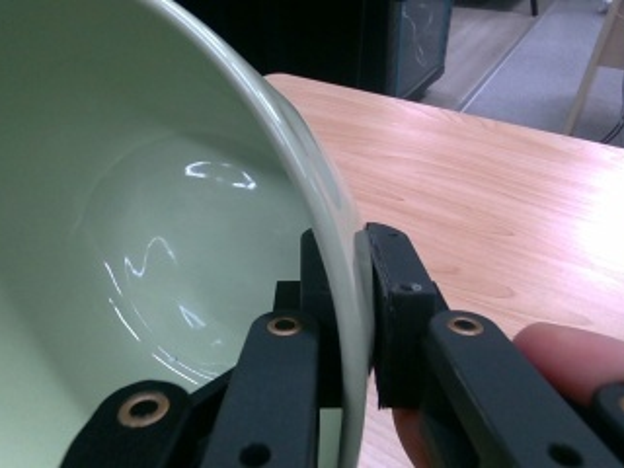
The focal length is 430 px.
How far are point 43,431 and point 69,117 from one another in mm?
105

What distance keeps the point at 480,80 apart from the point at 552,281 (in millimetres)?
1971

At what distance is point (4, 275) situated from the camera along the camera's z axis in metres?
0.151

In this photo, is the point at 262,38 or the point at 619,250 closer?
the point at 619,250

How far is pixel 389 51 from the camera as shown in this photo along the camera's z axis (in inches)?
55.72

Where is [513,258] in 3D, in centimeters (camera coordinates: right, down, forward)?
(15.7, 1.9, 32.7)

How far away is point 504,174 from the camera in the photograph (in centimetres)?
40.6

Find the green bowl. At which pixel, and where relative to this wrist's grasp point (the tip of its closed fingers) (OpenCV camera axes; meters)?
[98,242], offset (-0.092, -0.003, 0.051)

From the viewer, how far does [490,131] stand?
0.466 metres

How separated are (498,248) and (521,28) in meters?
2.757

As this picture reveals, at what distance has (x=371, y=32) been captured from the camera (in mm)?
1303

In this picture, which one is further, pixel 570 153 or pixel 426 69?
pixel 426 69

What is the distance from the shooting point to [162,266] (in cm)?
16.3

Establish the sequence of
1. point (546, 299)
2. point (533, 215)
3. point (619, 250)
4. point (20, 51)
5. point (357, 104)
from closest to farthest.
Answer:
point (20, 51)
point (546, 299)
point (619, 250)
point (533, 215)
point (357, 104)

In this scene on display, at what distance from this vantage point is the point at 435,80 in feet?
6.249

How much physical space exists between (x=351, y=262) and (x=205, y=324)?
0.105 metres

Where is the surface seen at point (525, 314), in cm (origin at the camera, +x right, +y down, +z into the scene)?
(14.6, 5.5, 28.8)

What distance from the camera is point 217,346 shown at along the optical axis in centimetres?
16.3
